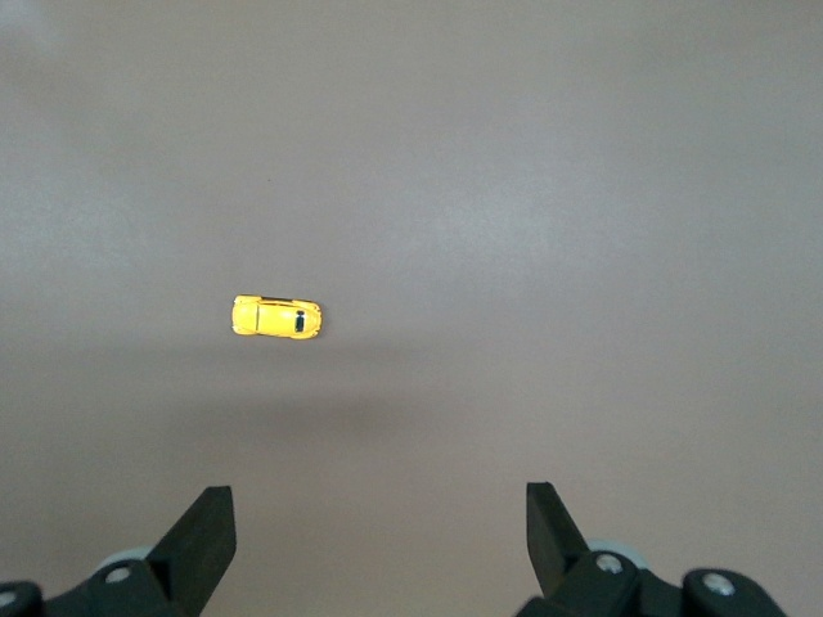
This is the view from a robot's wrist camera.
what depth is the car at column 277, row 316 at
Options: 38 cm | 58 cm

58 cm

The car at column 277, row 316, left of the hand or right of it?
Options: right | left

left

